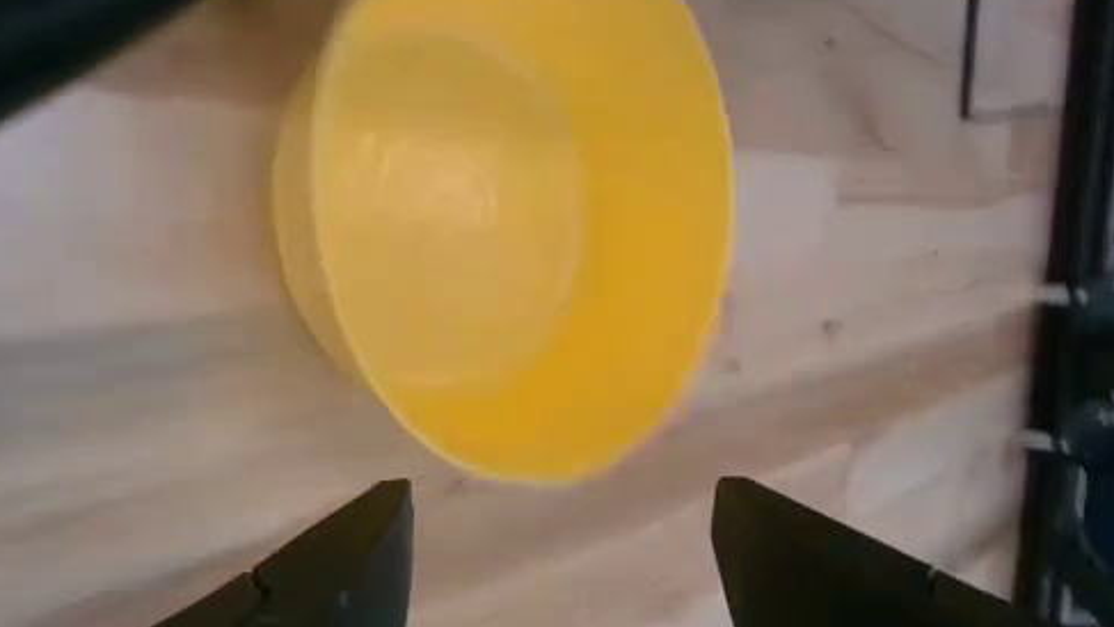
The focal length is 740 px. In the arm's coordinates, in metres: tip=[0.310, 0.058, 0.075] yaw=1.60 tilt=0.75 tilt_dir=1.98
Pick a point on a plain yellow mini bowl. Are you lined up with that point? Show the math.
Plain yellow mini bowl: at (499, 209)
Going straight down, the gripper lands at: (306, 444)
Offset right in the image ≈ 0.052 m
Offset up in the image ≈ 0.058 m
Image right, in the arm's axes = (cos(yaw), sin(yaw)) = (cos(1.60), sin(1.60)) = (-0.029, 1.000)
Image up, in the arm's axes = (-sin(yaw), cos(yaw)) = (-1.000, -0.029)
Move = offset right * image right + offset up * image up = 0.052 * (-0.029, 1.000) + 0.058 * (-1.000, -0.029) = (-0.060, 0.050) m
Goal = tip + move = (0.310, 0.058) + (-0.060, 0.050) = (0.250, 0.108) m
Length of the move = sqrt((-0.060)^2 + 0.050^2) = 0.078 m
Lined up (within 0.02 m)? 0.078 >= 0.02, so no
